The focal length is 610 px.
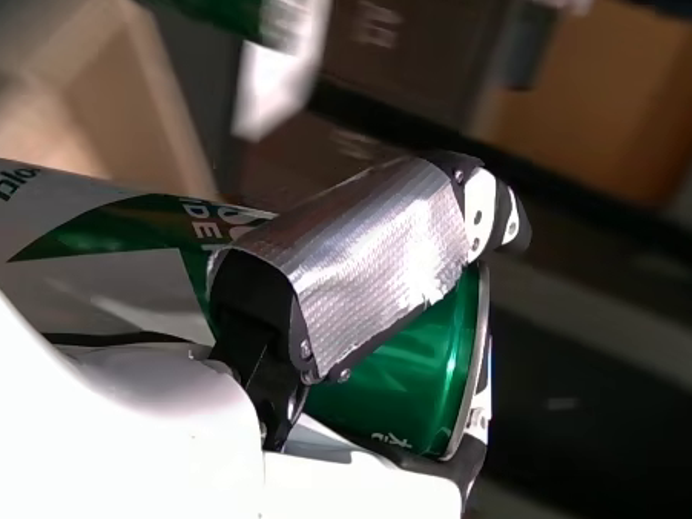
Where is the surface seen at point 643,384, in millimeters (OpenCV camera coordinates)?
(1176, 495, 2283)

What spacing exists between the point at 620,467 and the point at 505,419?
1.744ft

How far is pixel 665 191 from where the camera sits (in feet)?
7.34

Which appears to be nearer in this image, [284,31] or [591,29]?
[284,31]

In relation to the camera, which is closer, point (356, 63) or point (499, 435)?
point (356, 63)

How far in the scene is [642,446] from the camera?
242.0 centimetres

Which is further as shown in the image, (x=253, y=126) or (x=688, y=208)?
(x=688, y=208)

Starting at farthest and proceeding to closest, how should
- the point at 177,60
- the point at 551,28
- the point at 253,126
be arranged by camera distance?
1. the point at 551,28
2. the point at 253,126
3. the point at 177,60

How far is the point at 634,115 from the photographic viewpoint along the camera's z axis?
215.6 cm

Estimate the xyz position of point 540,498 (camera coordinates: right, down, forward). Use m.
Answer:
(0.919, 1.127, 2.749)

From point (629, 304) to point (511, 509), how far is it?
1.26 meters

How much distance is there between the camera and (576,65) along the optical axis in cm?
215.5

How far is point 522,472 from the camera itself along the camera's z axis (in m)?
2.76

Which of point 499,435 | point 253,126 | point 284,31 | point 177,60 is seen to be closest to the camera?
point 284,31

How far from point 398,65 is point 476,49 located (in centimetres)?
25.8

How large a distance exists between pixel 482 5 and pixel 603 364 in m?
1.45

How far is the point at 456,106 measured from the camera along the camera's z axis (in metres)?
1.96

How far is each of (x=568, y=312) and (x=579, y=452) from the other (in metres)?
0.84

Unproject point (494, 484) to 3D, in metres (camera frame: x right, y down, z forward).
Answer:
(0.704, 1.064, 2.775)

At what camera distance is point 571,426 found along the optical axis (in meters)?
2.52

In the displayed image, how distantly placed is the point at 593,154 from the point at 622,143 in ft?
0.37

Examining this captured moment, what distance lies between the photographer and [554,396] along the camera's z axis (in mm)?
2476

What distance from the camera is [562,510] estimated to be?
2.70 metres
